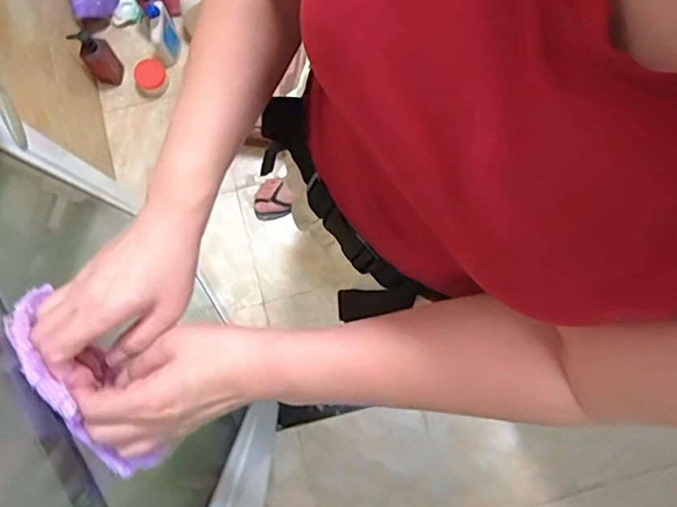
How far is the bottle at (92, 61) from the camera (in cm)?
132.3
